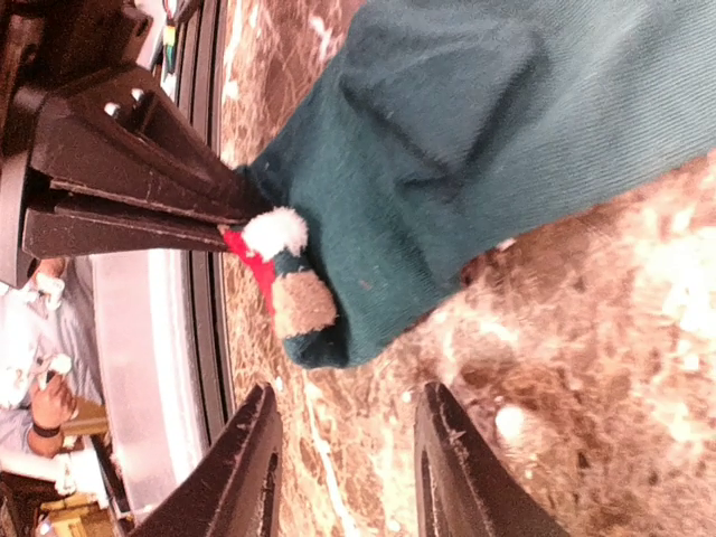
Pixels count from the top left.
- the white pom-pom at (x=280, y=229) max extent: 0.7in.
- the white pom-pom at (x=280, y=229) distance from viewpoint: 4.4in.
